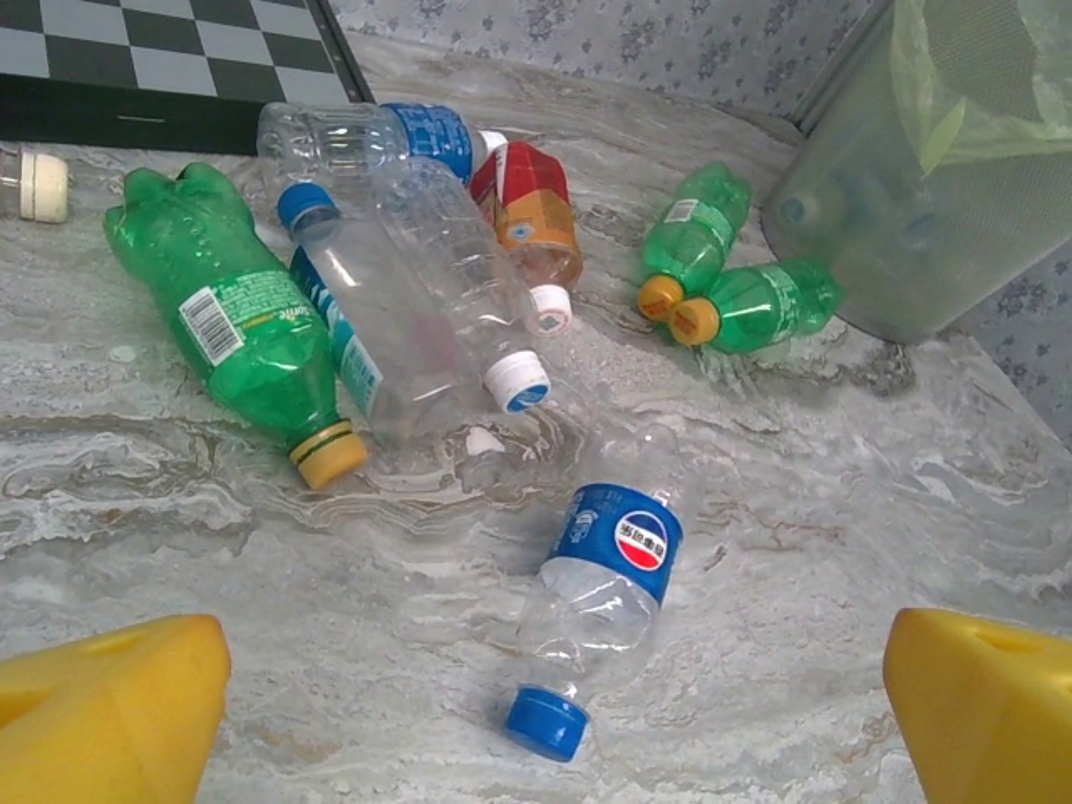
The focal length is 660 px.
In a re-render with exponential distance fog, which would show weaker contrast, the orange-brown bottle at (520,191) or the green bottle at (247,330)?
the orange-brown bottle

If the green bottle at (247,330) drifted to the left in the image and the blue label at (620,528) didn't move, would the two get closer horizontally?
no

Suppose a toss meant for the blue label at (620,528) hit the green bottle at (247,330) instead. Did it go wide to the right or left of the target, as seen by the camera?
left

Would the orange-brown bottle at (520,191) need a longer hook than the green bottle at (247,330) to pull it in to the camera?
yes

